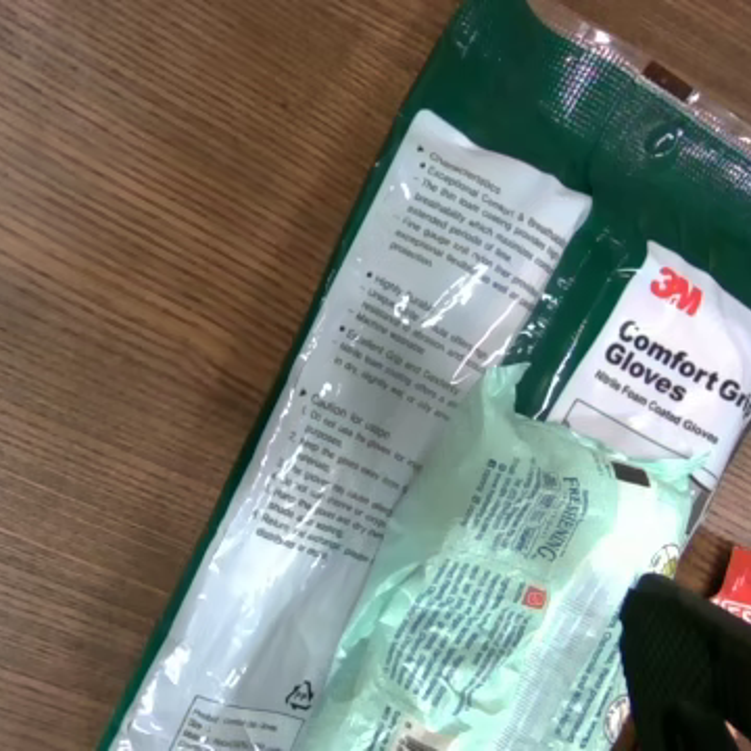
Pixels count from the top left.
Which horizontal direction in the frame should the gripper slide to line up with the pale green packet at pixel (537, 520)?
right
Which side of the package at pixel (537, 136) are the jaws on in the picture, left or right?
left
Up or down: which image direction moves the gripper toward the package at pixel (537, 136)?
up
